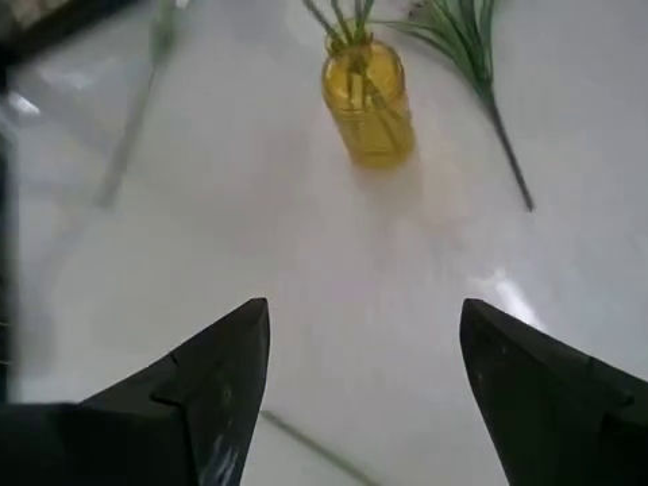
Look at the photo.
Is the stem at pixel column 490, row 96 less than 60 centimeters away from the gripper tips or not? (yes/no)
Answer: Yes
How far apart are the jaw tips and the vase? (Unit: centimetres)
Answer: Approximately 24.6 centimeters
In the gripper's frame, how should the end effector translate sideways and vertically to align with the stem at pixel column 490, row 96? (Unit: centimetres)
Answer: Right: 13.6 centimeters and up: 4.4 centimeters
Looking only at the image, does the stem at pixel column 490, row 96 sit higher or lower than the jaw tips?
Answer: Higher
